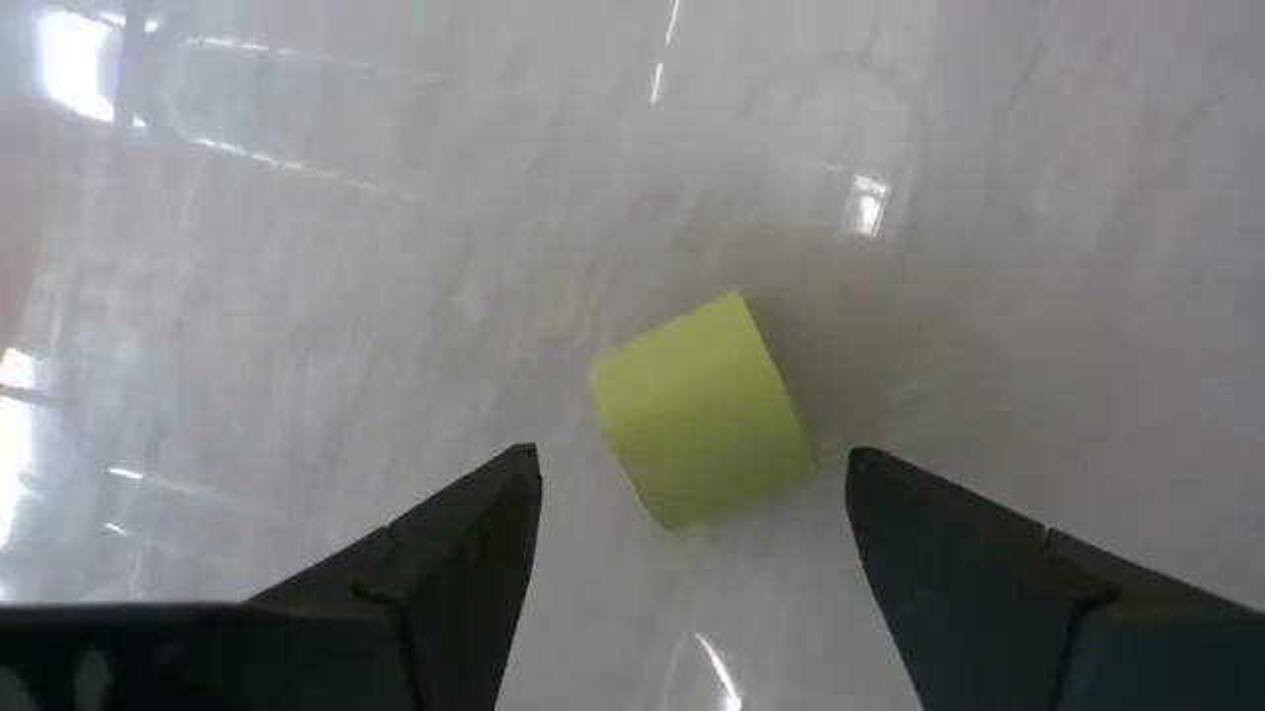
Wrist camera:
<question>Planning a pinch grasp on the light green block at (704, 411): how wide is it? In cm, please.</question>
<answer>around 3.2 centimetres</answer>
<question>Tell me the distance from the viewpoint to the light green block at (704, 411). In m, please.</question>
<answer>around 0.112 metres</answer>
